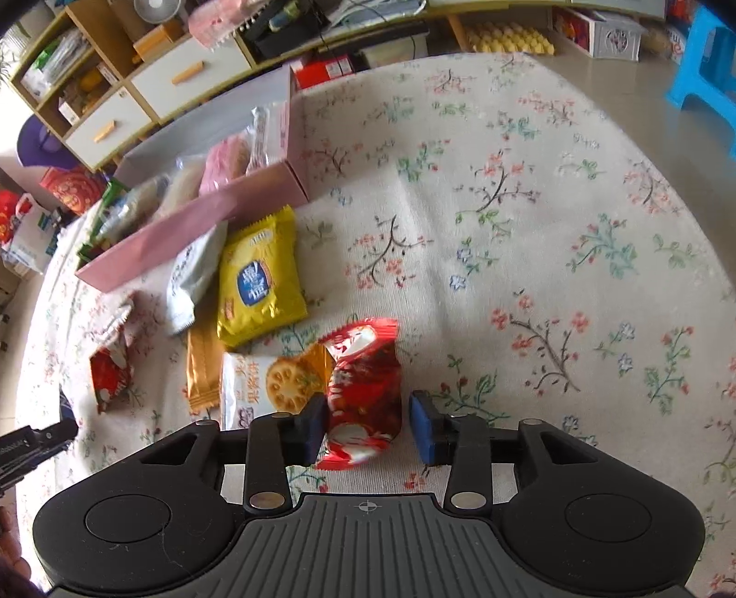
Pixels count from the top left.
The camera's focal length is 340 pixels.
1. How much distance separates the camera from the spot at pixel x=299, y=343, in m? Use a full sentence.
The camera is separated from the spot at pixel x=299, y=343 by 0.196m.
2. Say the depth of the pink box at x=184, y=234. I need it in m. Use a full sentence.
Relative to the camera, the pink box at x=184, y=234 sits at a depth of 0.244m.
3. i need the depth for the gold bar at x=202, y=368
I need it in m. Use a full sentence.
Relative to the camera, the gold bar at x=202, y=368 sits at a depth of 0.197m.
4. distance from camera to the cookie packet at x=262, y=386, in m? Use a full sentence.
The cookie packet at x=262, y=386 has a depth from the camera of 0.171m.
5. Under 0.3m from the camera, the spot at pixel x=160, y=392?
yes
6. the crumpled red snack packet at x=363, y=382 or the spot at pixel x=189, y=272 nearer to camera
Use a full sentence.
Of the crumpled red snack packet at x=363, y=382 and the spot at pixel x=189, y=272, the shallower in depth is the crumpled red snack packet at x=363, y=382.
7. How far back from the lens is the spot at pixel x=441, y=423, in m? Use a full sentence.
The z-distance from the camera to the spot at pixel x=441, y=423 is 0.095m.
8. If you stretched a string from the spot at pixel x=299, y=343 straight to the crumpled red snack packet at x=363, y=382, how long would it be, in m? Use a full sentence.
The distance separating the spot at pixel x=299, y=343 and the crumpled red snack packet at x=363, y=382 is roughly 0.082m.
